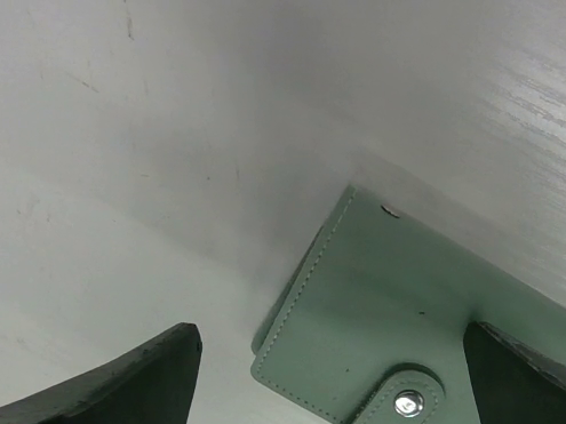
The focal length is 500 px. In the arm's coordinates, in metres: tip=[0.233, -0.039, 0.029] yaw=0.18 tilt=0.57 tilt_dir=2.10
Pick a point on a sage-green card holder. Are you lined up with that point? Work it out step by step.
Sage-green card holder: pixel (391, 309)
Where the gripper would land: (340, 310)
Offset right in the image ≈ 0.016 m
Offset up in the image ≈ 0.001 m
Image right, in the arm's axes = (cos(yaw), sin(yaw)) = (cos(0.18), sin(0.18)) = (0.984, 0.179)
Image up, in the arm's axes = (-sin(yaw), cos(yaw)) = (-0.179, 0.984)
Move = offset right × image right + offset up × image up = 0.016 × (0.984, 0.179) + 0.001 × (-0.179, 0.984) = (0.016, 0.004) m
Goal = tip + move = (0.233, -0.039) + (0.016, 0.004) = (0.249, -0.035) m
Distance to move = √(0.016² + 0.004²) = 0.016 m
Lined up (within 0.02 m)? 0.016 < 0.02, so yes
